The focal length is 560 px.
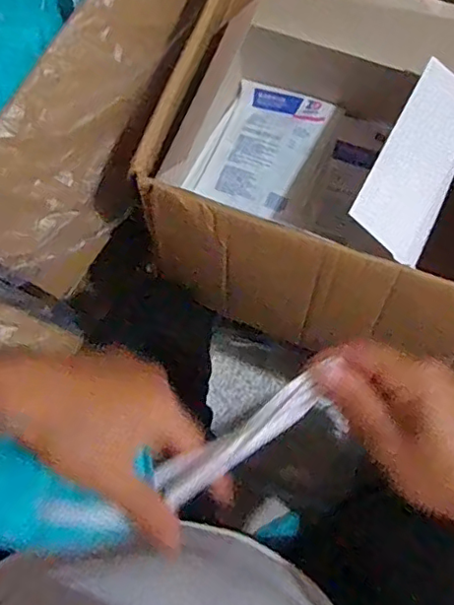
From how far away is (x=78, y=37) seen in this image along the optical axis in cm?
58.0

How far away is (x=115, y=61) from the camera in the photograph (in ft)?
2.018

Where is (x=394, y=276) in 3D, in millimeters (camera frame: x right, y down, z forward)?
(151, -24, 495)

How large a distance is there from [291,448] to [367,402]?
0.732 m

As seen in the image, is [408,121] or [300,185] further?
[300,185]

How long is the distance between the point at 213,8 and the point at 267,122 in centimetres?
14.2

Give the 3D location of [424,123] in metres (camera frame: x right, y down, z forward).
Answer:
(0.186, -0.168, 0.504)

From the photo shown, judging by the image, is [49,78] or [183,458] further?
[49,78]

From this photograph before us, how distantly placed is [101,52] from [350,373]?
479 mm

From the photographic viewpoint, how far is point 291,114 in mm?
656

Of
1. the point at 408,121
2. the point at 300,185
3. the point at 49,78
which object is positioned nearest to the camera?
the point at 408,121

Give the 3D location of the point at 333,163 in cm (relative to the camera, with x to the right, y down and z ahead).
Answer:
(12.8, -16.7, 65.3)

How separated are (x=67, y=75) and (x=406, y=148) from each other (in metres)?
0.353

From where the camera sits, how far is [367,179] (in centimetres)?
49.2

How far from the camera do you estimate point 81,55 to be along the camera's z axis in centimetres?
58.5

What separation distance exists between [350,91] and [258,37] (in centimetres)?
12.7

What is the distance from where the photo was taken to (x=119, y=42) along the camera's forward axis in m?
0.613

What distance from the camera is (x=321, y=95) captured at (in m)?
0.659

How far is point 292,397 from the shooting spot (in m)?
0.308

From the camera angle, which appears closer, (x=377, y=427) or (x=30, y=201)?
(x=377, y=427)

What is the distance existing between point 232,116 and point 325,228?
181 mm

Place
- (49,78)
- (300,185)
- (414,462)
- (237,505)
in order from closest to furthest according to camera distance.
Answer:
(414,462) < (49,78) < (300,185) < (237,505)

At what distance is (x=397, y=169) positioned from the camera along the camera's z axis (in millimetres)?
500
